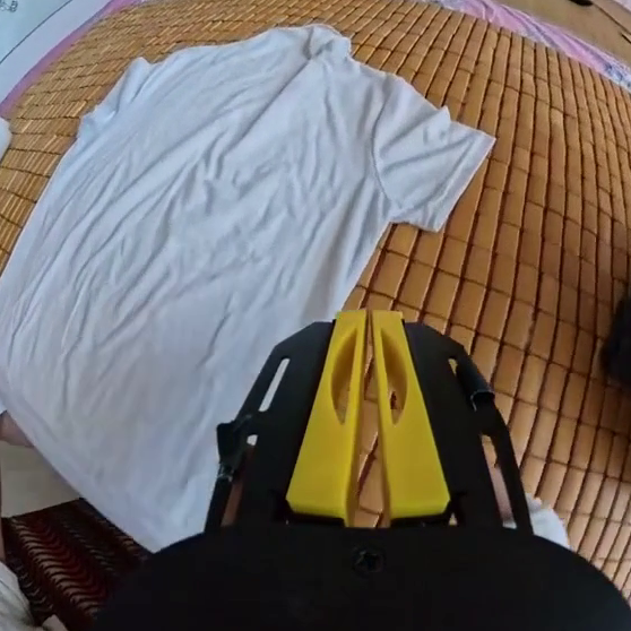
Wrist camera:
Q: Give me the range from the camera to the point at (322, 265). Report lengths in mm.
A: It's 247 millimeters away.
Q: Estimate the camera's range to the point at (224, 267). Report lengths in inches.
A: It's 10.0 inches away.
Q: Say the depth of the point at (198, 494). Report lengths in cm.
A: The camera is 20.9 centimeters from the point at (198, 494).
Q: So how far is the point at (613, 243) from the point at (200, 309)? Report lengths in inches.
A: 15.6 inches or so.
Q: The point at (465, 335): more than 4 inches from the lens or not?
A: yes
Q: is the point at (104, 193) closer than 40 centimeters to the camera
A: yes
